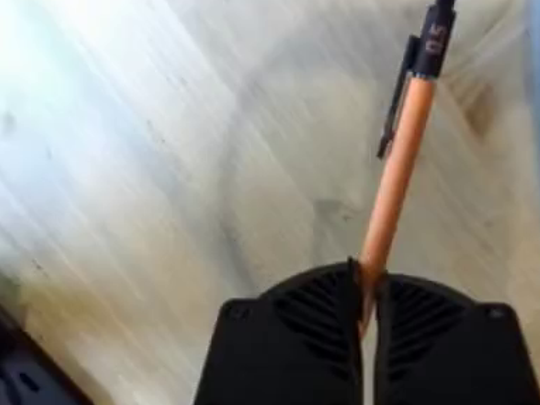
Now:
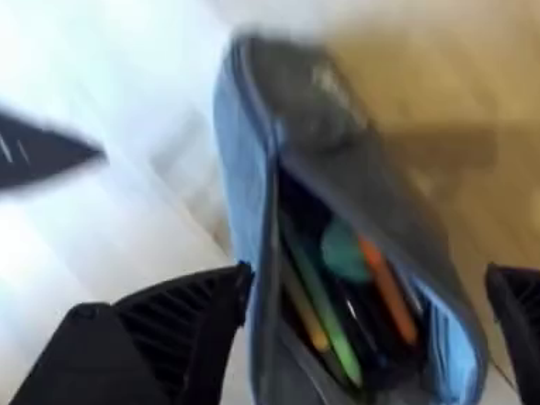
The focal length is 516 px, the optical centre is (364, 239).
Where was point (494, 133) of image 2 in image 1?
out of view
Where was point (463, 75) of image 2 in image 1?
out of view
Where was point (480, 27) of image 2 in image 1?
out of view
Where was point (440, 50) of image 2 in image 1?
out of view
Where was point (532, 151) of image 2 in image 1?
out of view
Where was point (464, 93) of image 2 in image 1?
out of view
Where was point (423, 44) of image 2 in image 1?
out of view
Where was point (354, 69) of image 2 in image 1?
out of view
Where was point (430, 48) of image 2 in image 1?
out of view
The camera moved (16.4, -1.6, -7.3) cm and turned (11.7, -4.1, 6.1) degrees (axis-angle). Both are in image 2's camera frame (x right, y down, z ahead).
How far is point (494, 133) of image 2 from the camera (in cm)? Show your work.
Match in image 1: out of view, so can't triangulate
Depth ≈ 31.7 cm
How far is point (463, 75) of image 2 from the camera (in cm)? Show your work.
Match in image 1: out of view, so can't triangulate
Depth ≈ 31.4 cm
